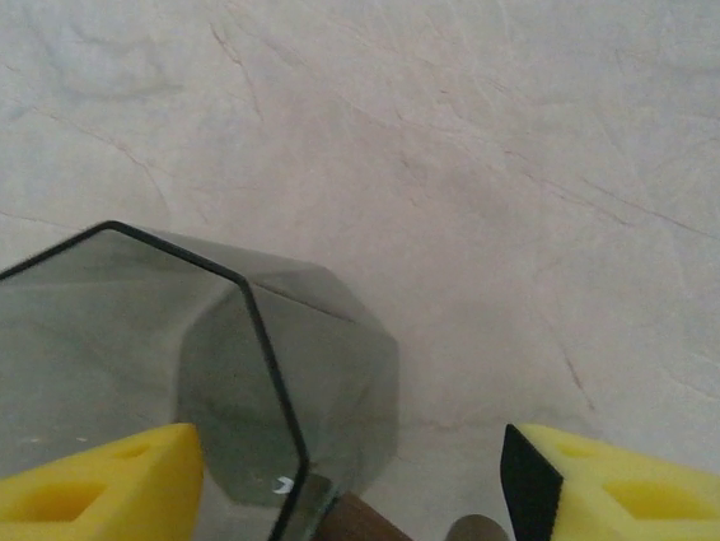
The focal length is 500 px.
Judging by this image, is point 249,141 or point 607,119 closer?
point 607,119

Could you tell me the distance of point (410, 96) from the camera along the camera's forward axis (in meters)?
0.18

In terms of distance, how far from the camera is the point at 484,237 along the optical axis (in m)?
0.17

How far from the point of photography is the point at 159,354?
7.66 inches

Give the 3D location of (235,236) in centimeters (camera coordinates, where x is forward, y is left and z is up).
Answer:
(19.4, 4.9, 1.3)

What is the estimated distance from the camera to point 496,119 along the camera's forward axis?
177mm

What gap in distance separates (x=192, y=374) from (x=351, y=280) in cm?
7.1

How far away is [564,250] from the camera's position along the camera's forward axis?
16.7cm

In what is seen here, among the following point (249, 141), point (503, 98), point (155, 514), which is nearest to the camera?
point (155, 514)

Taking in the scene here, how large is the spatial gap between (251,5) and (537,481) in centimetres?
20.4

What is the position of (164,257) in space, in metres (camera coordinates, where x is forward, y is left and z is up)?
(0.199, 0.079, 0.005)

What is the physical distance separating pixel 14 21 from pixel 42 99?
48mm

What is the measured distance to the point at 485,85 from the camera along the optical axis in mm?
179

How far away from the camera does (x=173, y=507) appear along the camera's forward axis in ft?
0.26

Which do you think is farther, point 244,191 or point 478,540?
point 244,191

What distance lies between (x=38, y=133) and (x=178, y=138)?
7.4 centimetres

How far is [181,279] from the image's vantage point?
7.75 inches

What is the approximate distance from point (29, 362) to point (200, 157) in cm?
11.4

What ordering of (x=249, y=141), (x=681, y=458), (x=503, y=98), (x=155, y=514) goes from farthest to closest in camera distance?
1. (x=249, y=141)
2. (x=503, y=98)
3. (x=681, y=458)
4. (x=155, y=514)

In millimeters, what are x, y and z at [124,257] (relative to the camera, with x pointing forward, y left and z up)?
(204, 98, 5)

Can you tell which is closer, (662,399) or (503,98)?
(662,399)

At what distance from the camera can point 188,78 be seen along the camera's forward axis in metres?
0.21

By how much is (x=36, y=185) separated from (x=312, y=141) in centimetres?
13.1
